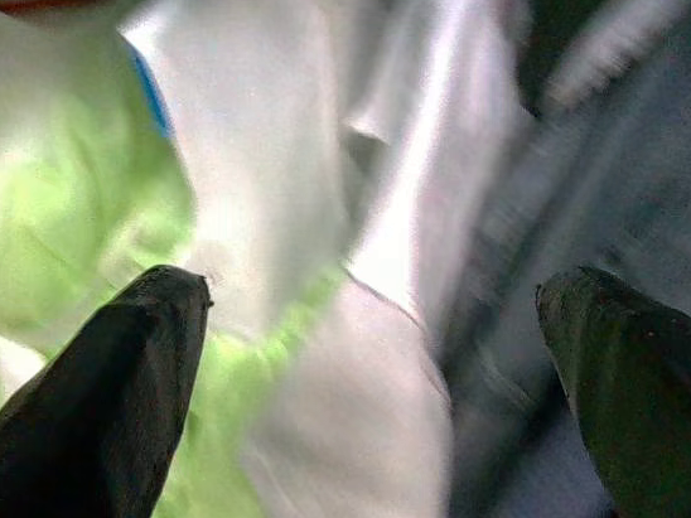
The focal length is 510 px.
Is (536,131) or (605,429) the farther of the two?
(536,131)

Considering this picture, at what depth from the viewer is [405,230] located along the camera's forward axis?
0.207 metres

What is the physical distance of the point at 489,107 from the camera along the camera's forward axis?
27.3cm

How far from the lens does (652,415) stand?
0.225 ft

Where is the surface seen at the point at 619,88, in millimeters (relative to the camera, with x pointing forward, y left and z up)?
(239, -128, 80)

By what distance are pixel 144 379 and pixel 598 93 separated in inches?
10.21

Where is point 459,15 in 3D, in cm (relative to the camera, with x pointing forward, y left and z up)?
(23.7, -5.3, 11.4)

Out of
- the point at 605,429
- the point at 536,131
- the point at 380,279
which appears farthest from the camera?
the point at 536,131

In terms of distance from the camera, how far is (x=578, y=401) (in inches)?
3.56

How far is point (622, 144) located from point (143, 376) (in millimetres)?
236

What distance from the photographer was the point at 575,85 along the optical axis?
263 mm

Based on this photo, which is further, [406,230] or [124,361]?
[406,230]

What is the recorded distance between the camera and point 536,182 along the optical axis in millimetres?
301

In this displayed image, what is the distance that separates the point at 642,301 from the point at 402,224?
12.9 cm

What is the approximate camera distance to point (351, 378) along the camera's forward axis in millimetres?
217

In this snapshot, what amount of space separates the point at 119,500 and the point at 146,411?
0.038 ft

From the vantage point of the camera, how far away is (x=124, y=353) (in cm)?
6.5

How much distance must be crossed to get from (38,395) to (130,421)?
1.2cm

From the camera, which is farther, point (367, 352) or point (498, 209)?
point (498, 209)

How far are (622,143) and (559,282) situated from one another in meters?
0.171

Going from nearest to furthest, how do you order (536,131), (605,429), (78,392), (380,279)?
(78,392) < (605,429) < (380,279) < (536,131)

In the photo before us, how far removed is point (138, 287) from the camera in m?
0.083

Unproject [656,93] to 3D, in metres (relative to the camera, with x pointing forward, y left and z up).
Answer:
(0.218, -0.133, 0.071)
